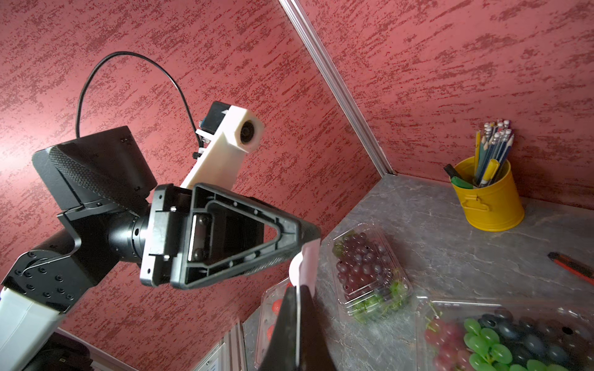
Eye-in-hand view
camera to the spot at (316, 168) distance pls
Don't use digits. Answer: seventy-two centimetres
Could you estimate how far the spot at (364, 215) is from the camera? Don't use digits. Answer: sixty-nine centimetres
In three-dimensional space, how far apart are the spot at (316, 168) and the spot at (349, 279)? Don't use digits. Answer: thirty-five centimetres
